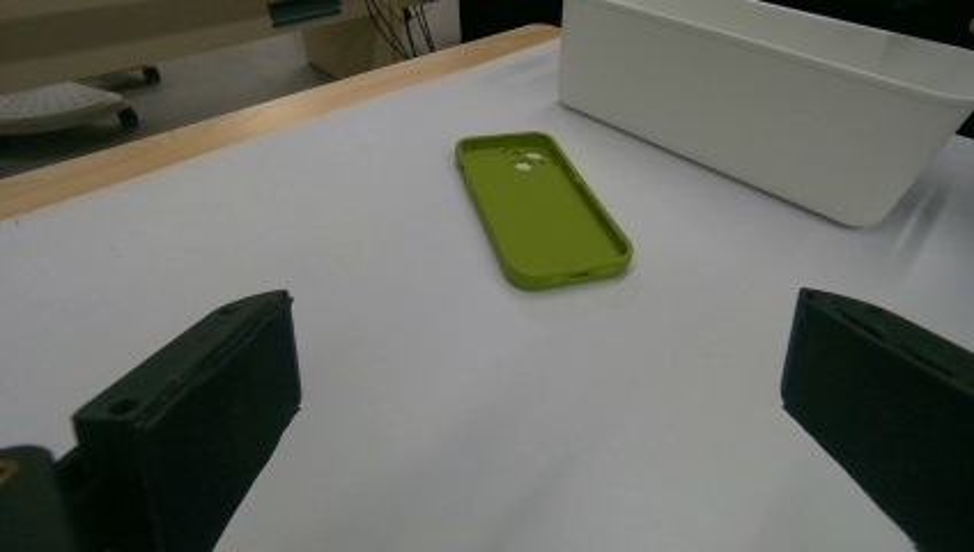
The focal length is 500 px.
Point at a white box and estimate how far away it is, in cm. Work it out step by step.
Pixel: (816, 104)
Edges: (562, 57), (940, 145)
Span in pixels = √((940 - 562)² + (145 - 57)²) = 388 px
Physical span ≈ 25.6 cm
Distance from the camera = focal length · physical span / span in pixels = 500 · 25.6 / 388 = 33.0 cm
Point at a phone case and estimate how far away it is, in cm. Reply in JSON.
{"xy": [559, 242], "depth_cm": 30.3}
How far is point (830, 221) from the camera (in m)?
0.334
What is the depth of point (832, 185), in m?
0.318
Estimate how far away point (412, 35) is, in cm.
170.5
